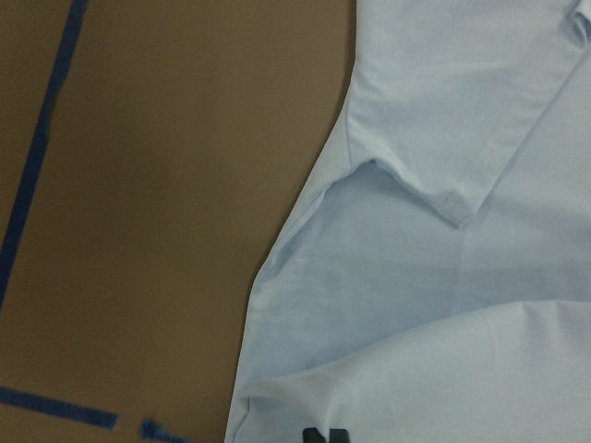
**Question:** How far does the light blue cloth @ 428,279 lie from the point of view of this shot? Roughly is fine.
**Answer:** Maybe 29 cm.

